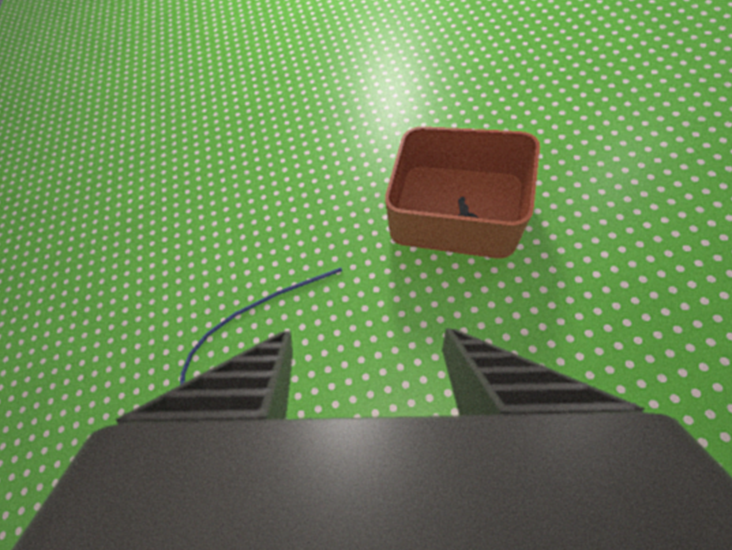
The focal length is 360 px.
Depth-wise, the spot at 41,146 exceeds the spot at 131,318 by 0.153 m.
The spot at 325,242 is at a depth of 0.367 m.
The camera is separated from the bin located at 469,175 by 0.377 m.
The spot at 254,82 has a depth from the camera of 0.503 m.
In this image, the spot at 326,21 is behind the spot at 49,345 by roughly 0.189 m.
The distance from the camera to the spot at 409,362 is 0.301 m.
